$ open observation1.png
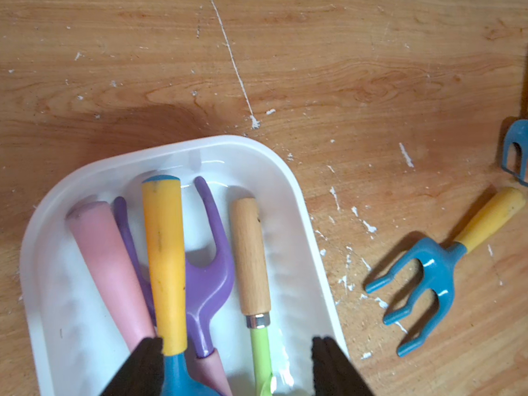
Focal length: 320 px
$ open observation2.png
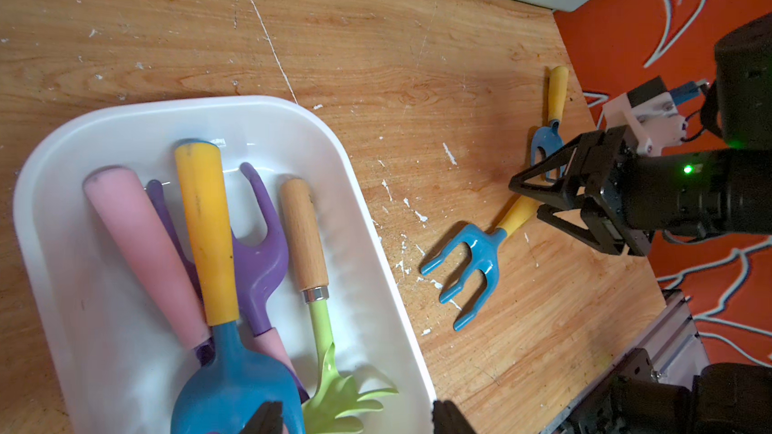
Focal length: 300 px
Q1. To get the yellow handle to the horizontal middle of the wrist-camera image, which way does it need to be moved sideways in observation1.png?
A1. Right

